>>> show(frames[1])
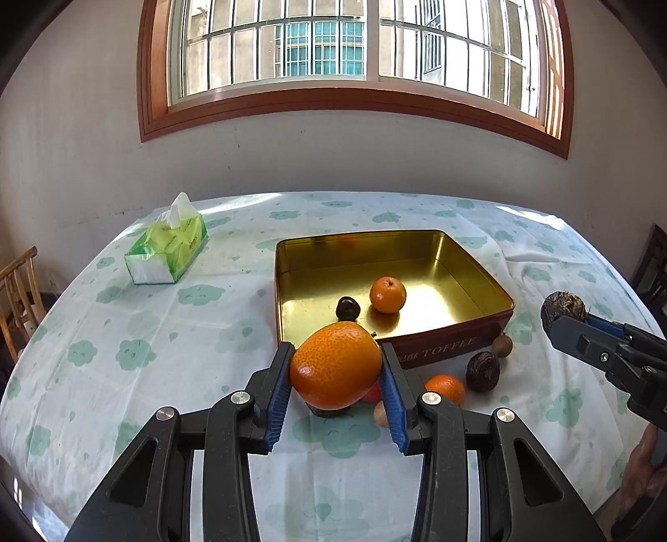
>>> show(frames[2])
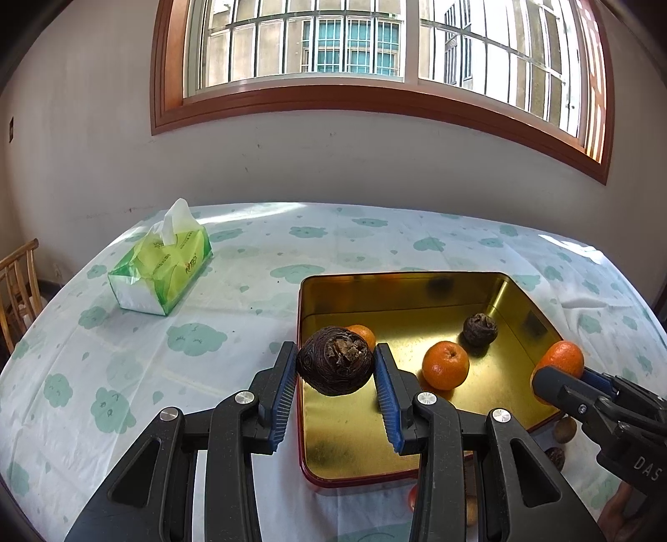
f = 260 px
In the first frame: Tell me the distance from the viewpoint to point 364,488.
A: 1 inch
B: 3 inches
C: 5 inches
C
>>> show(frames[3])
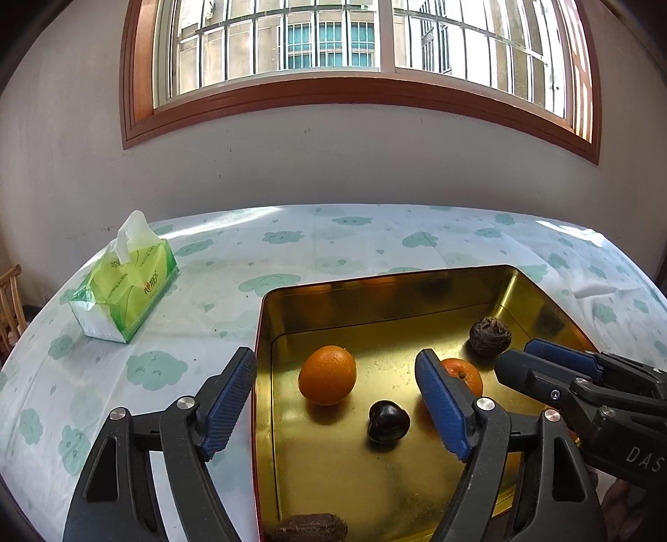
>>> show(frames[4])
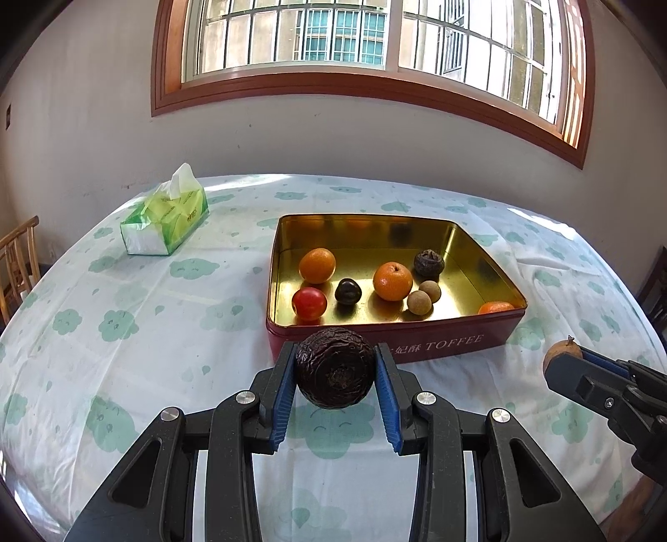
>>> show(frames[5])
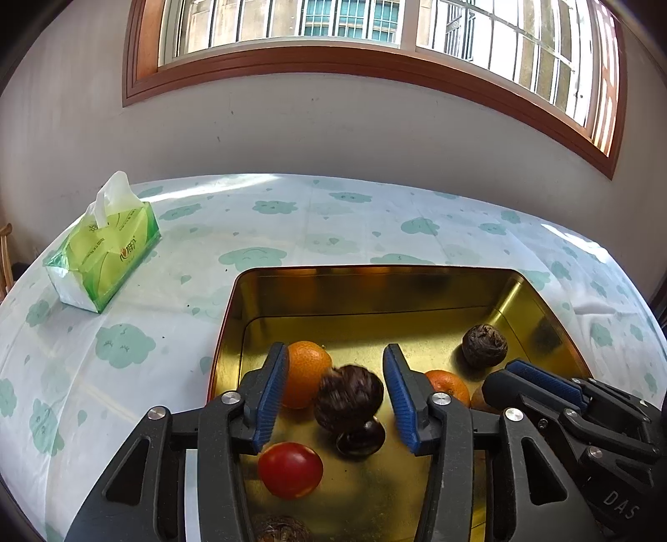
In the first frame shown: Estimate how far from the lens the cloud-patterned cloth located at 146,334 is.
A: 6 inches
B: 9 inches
B
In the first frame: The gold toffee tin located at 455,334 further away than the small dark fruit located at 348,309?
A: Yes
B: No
B
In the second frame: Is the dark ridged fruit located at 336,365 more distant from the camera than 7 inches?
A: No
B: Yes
A
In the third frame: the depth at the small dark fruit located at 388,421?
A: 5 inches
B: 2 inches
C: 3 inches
A
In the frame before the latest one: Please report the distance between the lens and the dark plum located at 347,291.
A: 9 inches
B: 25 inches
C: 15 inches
A
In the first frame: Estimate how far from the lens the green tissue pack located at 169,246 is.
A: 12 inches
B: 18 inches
A
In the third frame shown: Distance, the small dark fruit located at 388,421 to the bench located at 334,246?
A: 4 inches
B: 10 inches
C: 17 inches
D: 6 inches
B
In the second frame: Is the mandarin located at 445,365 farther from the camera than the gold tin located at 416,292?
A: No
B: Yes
A
